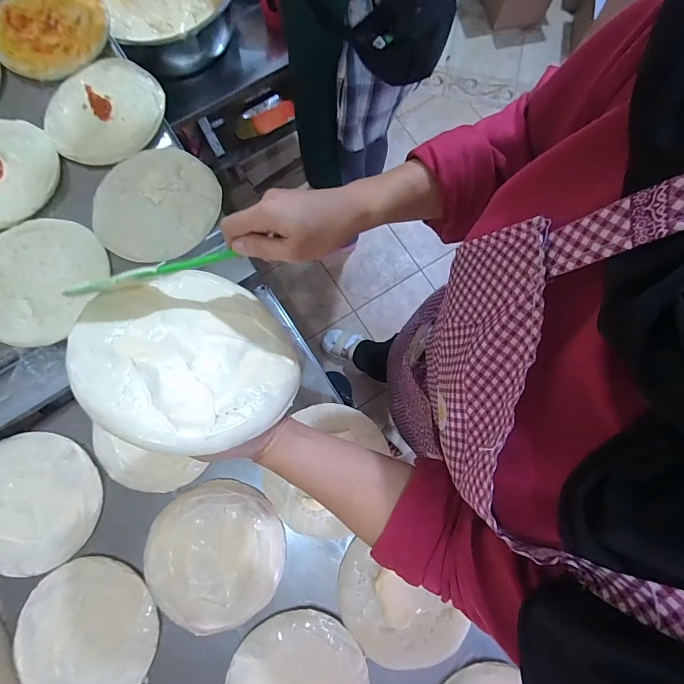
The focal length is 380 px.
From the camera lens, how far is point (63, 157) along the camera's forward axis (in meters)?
0.64

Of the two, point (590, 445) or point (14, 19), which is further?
point (14, 19)

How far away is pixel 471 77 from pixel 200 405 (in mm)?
1856

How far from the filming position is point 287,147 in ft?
4.34

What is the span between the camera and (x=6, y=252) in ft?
1.90

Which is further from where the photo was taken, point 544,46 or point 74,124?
point 544,46

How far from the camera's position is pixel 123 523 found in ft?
1.91

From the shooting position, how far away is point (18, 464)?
0.59 metres

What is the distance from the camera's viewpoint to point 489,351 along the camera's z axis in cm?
23.0

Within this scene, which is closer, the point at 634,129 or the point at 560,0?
the point at 634,129

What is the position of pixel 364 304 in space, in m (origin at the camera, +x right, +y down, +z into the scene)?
(0.084, -0.139, 1.400)

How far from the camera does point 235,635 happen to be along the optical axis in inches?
21.96

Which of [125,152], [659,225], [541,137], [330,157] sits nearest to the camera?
[659,225]

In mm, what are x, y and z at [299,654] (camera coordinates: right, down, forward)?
(-61, 448, 544)

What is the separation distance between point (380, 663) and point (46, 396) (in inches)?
25.06

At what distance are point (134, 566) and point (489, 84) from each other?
1996 millimetres

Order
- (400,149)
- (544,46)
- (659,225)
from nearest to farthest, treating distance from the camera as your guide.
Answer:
(659,225)
(400,149)
(544,46)

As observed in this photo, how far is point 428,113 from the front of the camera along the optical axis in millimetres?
1566

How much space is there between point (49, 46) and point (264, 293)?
57.8 centimetres

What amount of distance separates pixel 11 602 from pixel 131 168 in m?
0.68

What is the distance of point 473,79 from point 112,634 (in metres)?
2.06

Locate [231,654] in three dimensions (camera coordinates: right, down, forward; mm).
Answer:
(-161, 454, 550)

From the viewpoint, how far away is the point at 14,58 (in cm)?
67.3
